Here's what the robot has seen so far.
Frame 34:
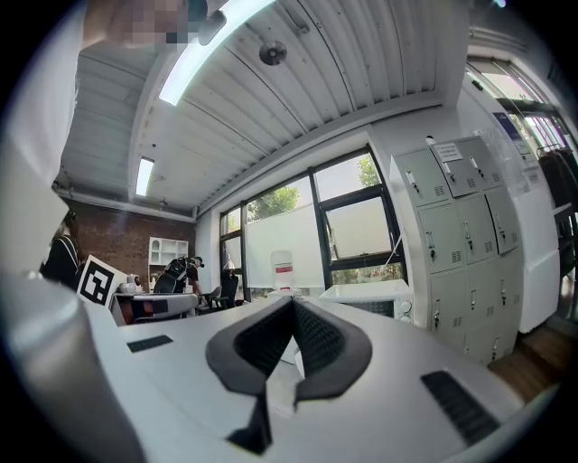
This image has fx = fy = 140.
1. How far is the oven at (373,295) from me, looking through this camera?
0.49 metres
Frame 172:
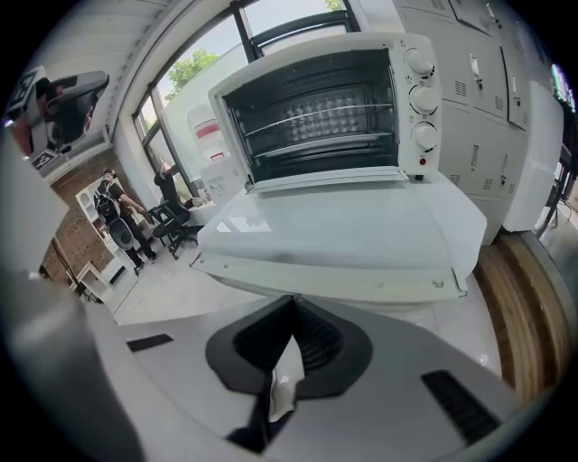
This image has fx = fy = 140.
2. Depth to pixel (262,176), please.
0.33 metres
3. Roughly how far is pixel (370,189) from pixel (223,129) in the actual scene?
0.32 metres
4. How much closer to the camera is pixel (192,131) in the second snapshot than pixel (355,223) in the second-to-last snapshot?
0.97 metres
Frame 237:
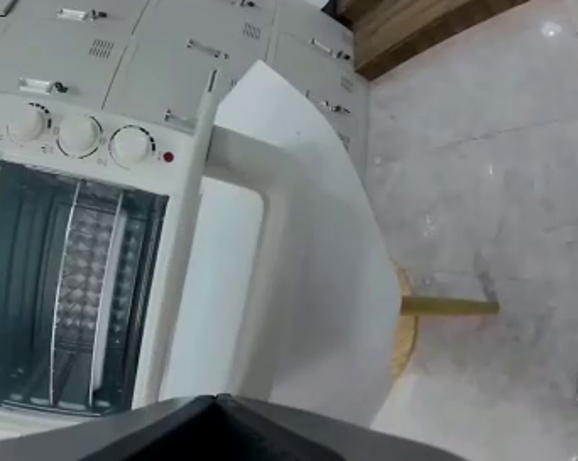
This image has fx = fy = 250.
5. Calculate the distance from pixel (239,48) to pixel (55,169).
0.83 metres
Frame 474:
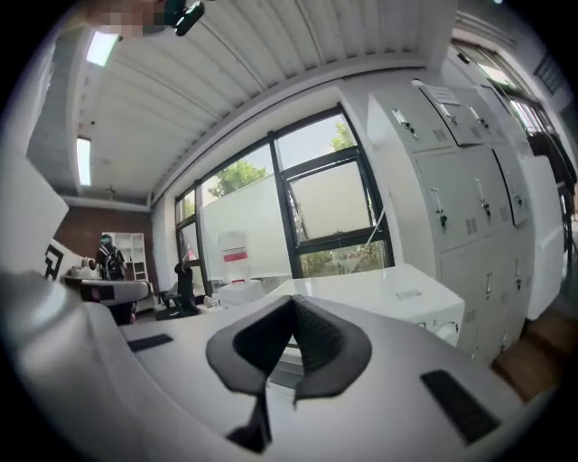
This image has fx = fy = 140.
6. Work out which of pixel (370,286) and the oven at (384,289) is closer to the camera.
the oven at (384,289)
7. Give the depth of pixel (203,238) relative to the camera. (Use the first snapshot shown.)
3.18 metres
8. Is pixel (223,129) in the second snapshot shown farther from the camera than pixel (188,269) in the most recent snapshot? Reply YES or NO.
NO
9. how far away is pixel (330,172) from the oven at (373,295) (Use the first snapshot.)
1.88 metres
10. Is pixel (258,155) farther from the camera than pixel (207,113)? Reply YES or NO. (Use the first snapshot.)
YES
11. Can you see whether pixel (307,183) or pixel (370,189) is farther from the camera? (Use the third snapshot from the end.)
pixel (307,183)
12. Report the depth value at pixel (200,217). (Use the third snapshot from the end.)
1.83 metres
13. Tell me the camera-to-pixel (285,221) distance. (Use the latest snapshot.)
1.40 metres
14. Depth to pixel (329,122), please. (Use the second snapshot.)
0.36 metres
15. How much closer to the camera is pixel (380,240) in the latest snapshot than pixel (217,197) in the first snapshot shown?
1.68 metres
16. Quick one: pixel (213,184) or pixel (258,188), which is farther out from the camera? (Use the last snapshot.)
pixel (213,184)
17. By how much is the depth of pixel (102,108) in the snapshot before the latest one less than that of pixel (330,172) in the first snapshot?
1.40 metres
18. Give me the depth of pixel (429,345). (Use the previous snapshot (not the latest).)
0.68 metres
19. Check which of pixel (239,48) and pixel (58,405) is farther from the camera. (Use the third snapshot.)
pixel (239,48)
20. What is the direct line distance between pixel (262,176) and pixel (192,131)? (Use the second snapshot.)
1.01 metres
